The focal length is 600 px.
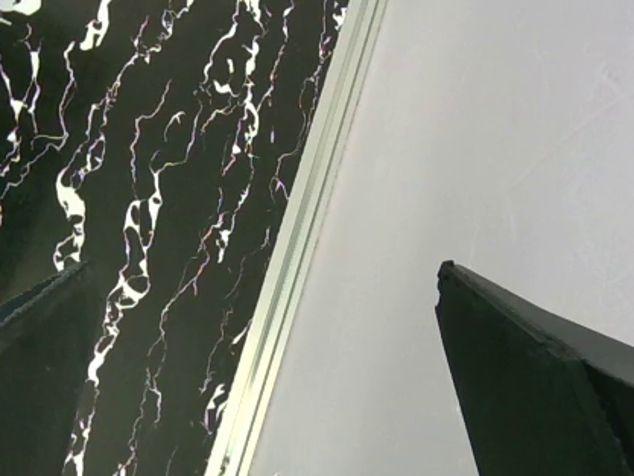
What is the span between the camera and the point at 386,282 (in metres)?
0.53

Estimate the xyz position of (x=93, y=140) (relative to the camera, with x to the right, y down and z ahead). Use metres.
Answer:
(-0.155, -0.067, 0.398)

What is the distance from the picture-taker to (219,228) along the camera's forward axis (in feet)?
1.55

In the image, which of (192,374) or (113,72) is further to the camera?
(192,374)

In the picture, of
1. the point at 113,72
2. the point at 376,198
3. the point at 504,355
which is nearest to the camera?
the point at 504,355

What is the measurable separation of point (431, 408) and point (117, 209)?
0.902 feet

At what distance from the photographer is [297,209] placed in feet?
1.76

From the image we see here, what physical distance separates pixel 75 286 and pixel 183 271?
0.33 meters

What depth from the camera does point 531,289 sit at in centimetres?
43.7

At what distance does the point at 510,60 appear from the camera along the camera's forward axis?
0.51 metres

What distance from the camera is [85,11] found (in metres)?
0.39

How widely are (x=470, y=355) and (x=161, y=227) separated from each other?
34.5 centimetres

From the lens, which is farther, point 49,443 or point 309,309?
point 309,309

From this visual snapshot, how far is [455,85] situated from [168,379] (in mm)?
355

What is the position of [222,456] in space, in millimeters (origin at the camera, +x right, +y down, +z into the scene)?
(-81, 186, 513)

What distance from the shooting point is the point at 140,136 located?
0.42 meters

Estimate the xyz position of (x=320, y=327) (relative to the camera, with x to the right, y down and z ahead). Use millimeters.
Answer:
(2, 83, 568)

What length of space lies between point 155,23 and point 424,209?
0.27 metres

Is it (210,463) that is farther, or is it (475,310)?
(210,463)

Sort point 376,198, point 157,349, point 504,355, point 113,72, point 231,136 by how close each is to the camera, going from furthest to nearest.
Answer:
point 376,198 > point 231,136 > point 157,349 > point 113,72 > point 504,355

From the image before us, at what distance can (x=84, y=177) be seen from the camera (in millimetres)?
396

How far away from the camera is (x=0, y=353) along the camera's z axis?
0.307 ft

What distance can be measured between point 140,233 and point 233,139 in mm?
110
